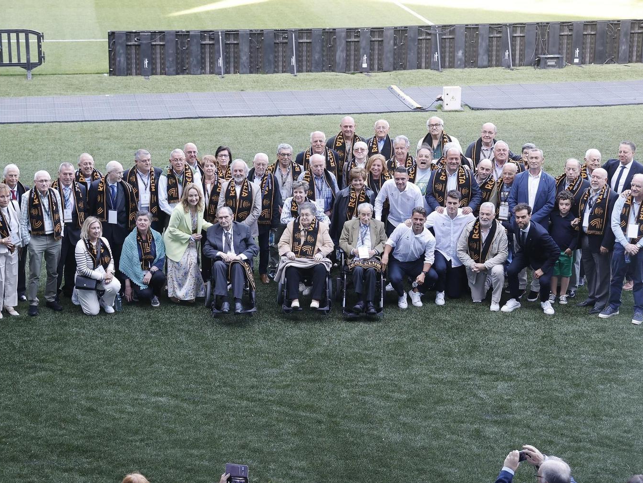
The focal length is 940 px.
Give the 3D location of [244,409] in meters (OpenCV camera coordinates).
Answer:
(-0.77, 1.68, 9.34)

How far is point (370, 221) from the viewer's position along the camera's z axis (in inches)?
470

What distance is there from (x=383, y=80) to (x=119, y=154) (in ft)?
28.2

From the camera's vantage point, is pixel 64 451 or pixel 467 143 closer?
pixel 64 451

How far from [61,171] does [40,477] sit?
4.59m

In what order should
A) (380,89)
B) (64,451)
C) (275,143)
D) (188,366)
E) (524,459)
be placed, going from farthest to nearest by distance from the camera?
1. (380,89)
2. (275,143)
3. (188,366)
4. (64,451)
5. (524,459)

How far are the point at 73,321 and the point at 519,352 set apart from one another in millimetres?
5349

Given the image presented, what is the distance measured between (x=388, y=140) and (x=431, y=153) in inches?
30.1

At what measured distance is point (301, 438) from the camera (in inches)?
348

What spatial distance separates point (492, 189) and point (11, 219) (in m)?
6.17

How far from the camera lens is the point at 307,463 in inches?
331

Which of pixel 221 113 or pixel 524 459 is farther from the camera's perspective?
pixel 221 113

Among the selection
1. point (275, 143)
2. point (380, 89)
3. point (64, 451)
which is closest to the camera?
point (64, 451)

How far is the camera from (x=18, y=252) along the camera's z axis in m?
11.9

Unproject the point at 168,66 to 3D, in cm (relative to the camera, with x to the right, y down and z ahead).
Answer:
(-397, -452, 2413)

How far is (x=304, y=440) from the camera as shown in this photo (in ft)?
28.9

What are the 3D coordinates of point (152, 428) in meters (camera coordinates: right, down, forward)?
(-1.62, 1.79, 8.93)

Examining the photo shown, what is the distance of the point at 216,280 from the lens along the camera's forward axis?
451 inches

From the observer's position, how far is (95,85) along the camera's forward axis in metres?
23.2

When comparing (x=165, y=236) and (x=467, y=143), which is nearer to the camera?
(x=165, y=236)

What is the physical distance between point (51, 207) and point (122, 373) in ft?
8.45

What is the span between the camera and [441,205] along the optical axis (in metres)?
12.6

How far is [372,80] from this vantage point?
24.1 m
